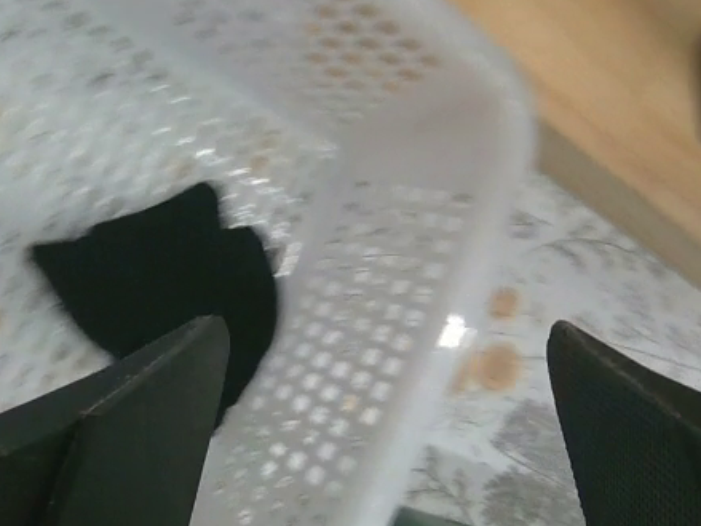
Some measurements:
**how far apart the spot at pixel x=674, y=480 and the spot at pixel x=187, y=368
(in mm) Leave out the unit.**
87

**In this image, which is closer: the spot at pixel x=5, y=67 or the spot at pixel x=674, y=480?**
spot at pixel x=674, y=480

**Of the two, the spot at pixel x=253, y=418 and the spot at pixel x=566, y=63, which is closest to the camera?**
spot at pixel x=253, y=418

